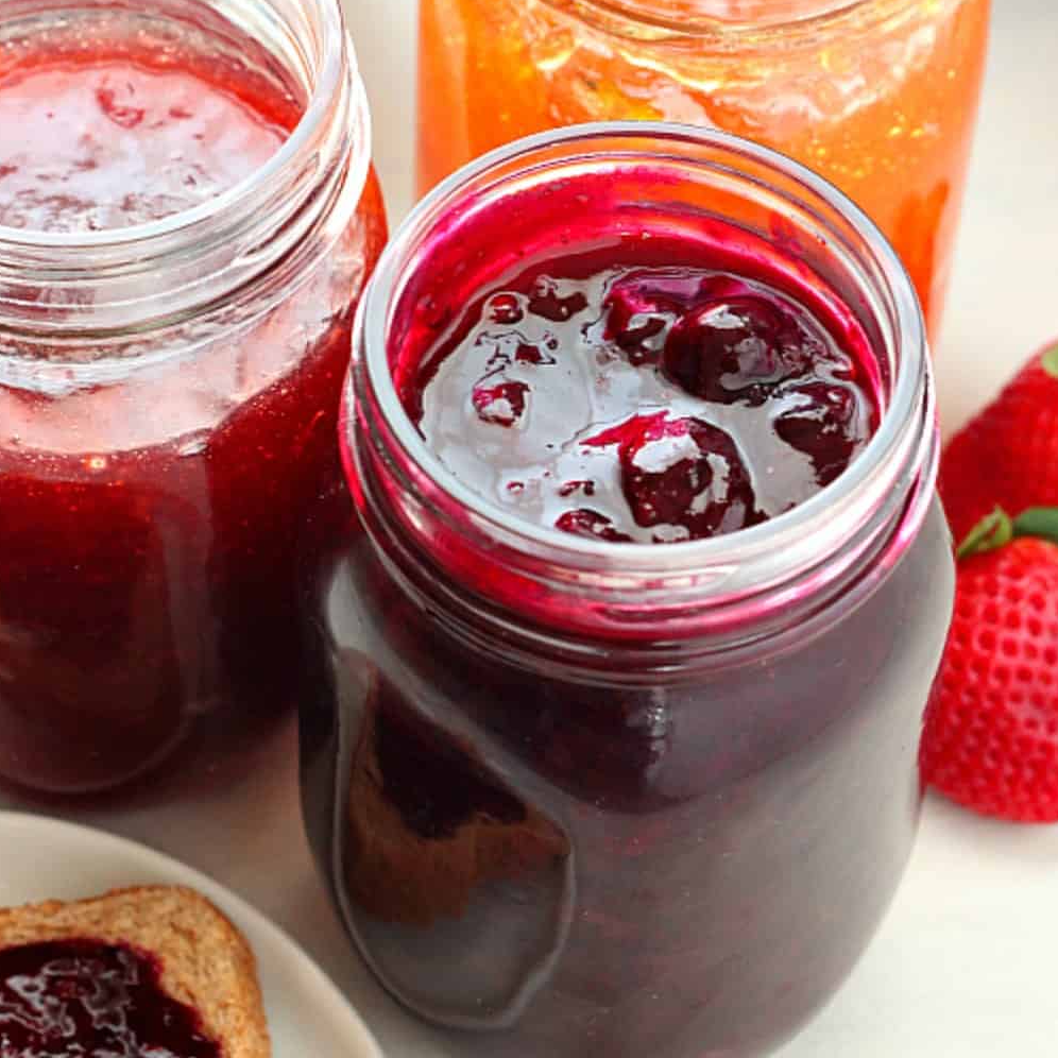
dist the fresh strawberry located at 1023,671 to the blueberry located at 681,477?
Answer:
Approximately 11.2 centimeters.
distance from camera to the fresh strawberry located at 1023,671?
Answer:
About 49.7 centimeters from the camera.
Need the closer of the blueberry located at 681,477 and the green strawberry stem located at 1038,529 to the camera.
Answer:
The blueberry is in front.
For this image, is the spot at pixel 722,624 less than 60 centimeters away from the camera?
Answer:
Yep
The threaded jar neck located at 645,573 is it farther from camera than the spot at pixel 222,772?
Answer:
Nope
